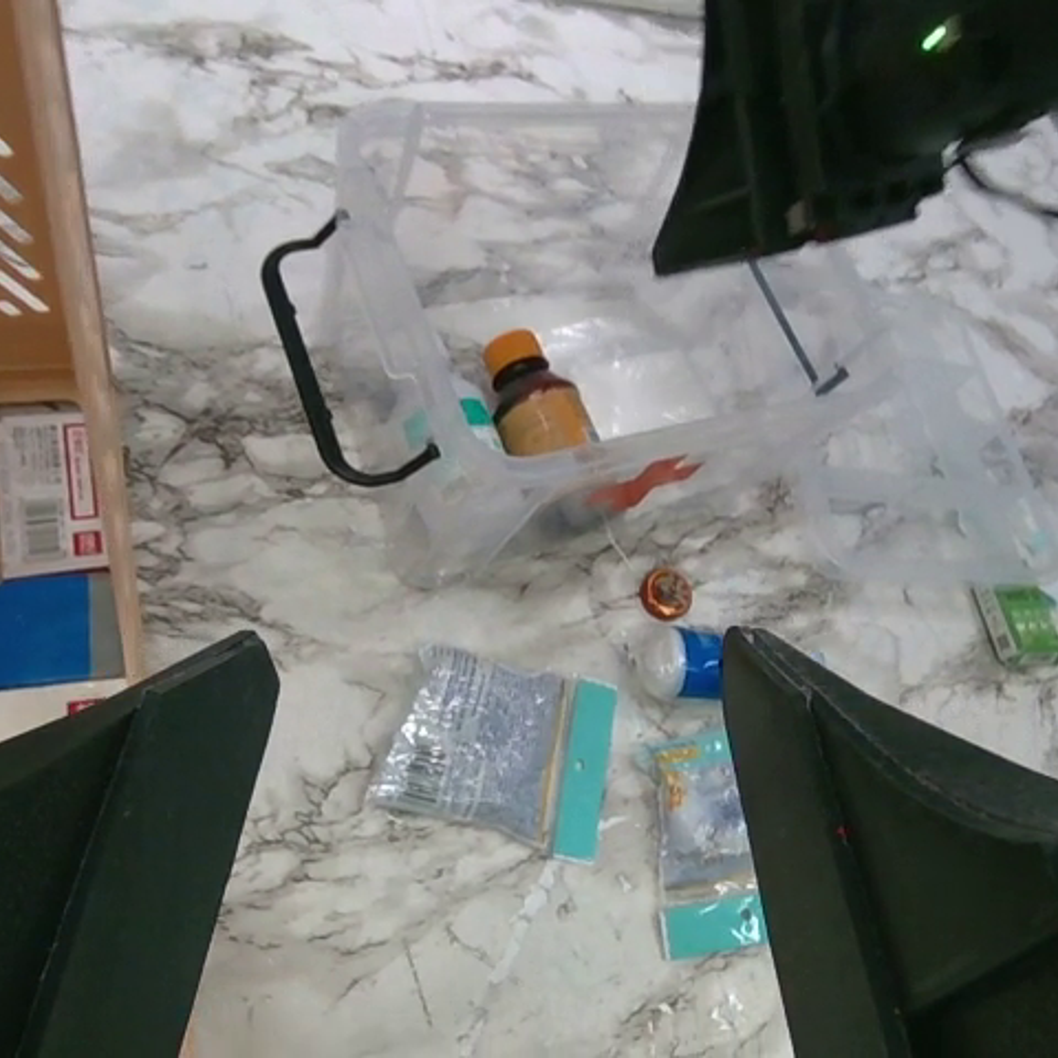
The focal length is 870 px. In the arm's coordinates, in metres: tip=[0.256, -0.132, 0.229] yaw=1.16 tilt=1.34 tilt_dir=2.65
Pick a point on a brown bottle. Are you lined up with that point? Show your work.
Brown bottle: pixel (541, 417)
Where the gripper would land, going straight down: (336, 822)
Offset right in the image ≈ 0.070 m
Offset up in the image ≈ 0.173 m
Image right, in the arm's axes = (cos(yaw), sin(yaw)) = (cos(1.16), sin(1.16)) = (0.399, 0.917)
Image up, in the arm's axes = (-sin(yaw), cos(yaw)) = (-0.917, 0.399)
Move = offset right × image right + offset up × image up = 0.070 × (0.399, 0.917) + 0.173 × (-0.917, 0.399) = (-0.131, 0.133) m
Target = tip + move = (0.256, -0.132) + (-0.131, 0.133) = (0.125, 0.001) m
Length of the move = √((-0.131)² + 0.133²) = 0.187 m
Lined up (within 0.02 m)? 0.187 ≥ 0.02, so no
